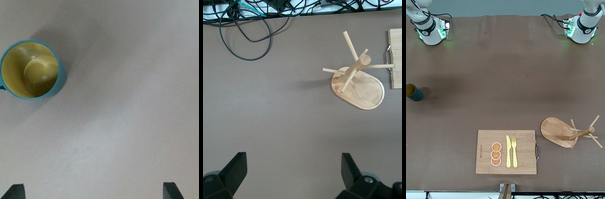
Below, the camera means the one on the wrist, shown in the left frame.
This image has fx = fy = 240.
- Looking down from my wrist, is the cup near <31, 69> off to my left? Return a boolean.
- True
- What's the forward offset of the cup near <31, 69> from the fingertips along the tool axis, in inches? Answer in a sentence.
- The forward offset of the cup near <31, 69> from the gripper's fingertips along the tool axis is 9.5 in.
